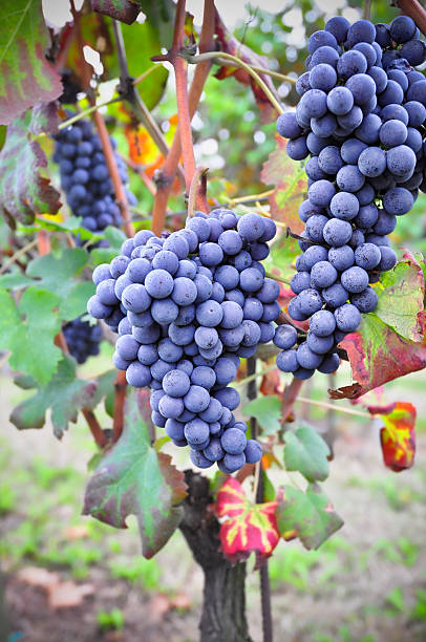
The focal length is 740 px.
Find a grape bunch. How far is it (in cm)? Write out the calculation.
Pixel: (192, 326)
Endpoints: (188, 219), (200, 467)
Span in pixels = √((200 - 188)² + (467 - 219)²) = 248 px
Physical span ≈ 14.7 cm
Distance = focal length × physical span / span in pixels = 740 × 14.7 / 248 = 43.9 cm
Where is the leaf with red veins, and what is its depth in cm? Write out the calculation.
Pixel: (242, 75)
Endpoints: (216, 11), (276, 118)
Span in pixels = √((276 - 216)² + (118 - 11)²) = 123 px
Physical span ≈ 10.3 cm
Distance = focal length × physical span / span in pixels = 740 × 10.3 / 123 = 62.0 cm
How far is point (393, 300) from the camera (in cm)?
44.5
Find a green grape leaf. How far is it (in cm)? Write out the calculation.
Pixel: (137, 485)
Endpoints: (129, 394), (150, 556)
Span in pixels = √((150 - 129)² + (556 - 394)²) = 163 px
Physical span ≈ 12.7 cm
Distance = focal length × physical span / span in pixels = 740 × 12.7 / 163 = 57.7 cm
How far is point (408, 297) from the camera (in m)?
0.44
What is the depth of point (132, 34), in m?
0.67
